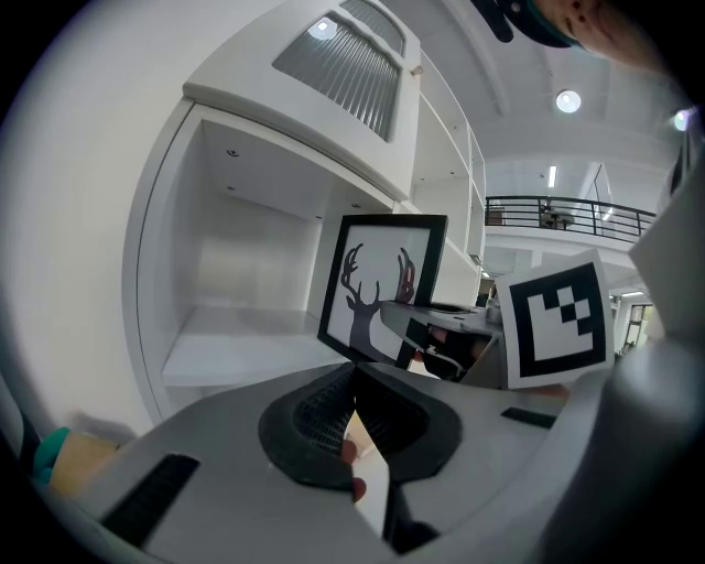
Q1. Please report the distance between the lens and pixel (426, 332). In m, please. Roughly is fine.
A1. 0.12 m

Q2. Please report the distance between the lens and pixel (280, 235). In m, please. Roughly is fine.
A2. 0.36 m

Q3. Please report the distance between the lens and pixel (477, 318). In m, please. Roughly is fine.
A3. 0.10 m

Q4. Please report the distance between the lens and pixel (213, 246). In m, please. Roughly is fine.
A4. 0.27 m

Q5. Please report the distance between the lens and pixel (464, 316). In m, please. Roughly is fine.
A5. 0.12 m

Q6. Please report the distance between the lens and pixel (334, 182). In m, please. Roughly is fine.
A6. 0.19 m

